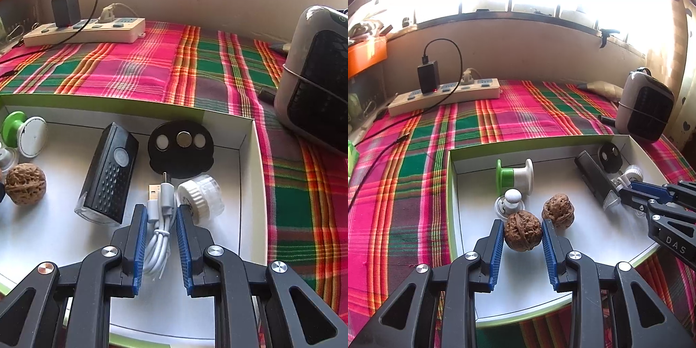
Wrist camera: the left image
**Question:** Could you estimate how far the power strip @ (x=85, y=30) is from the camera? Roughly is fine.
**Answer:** 29 cm

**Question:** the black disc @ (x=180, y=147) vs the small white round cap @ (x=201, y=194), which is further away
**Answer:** the black disc

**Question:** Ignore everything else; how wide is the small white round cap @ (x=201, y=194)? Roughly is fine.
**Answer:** 2 cm

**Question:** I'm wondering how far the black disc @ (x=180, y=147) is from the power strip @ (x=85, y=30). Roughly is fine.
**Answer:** 30 cm

